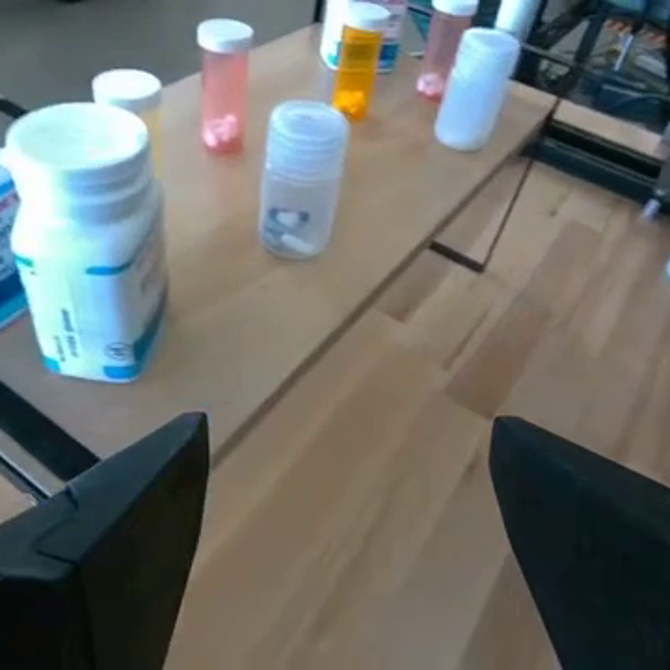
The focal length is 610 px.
To tow the white-capped bottle at [90, 252] farther from the white cap at [222, 34], which way should the robot drag it, left or right? left
Counting pixel rows from the top of the image, which of the white-capped bottle at [90, 252] or the yellow bottle at [354, 30] has the lower row index? the yellow bottle
For someone being photographed and looking back at this camera, is the white-capped bottle at [90, 252] on their left or right? right
Working right-to-left across the frame, which of the yellow bottle at [354, 30] and the white cap at [222, 34] gets handled last, the yellow bottle at [354, 30] or the white cap at [222, 34]? the white cap
With y measured upward from the image's bottom edge, which of the white cap at [222, 34] or the white-capped bottle at [90, 252] comes first when sorting by y descending? the white cap
